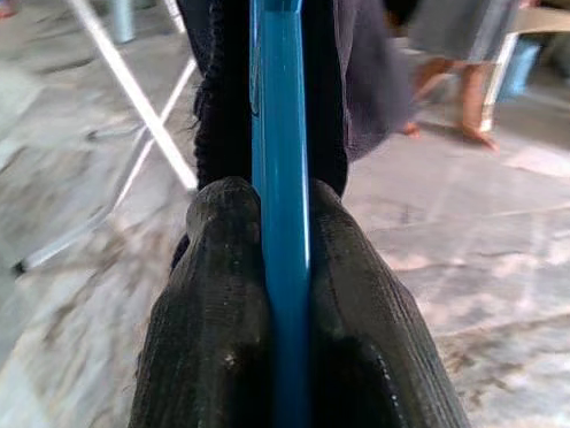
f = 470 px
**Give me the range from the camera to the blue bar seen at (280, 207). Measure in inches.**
2.7 inches.

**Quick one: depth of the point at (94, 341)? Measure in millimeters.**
901 millimeters.

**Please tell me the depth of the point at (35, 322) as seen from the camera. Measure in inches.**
35.9 inches.

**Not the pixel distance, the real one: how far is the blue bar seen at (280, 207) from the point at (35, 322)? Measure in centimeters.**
100.2 centimeters.

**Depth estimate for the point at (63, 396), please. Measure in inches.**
32.5 inches.

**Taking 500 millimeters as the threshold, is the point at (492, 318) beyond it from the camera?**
Yep.

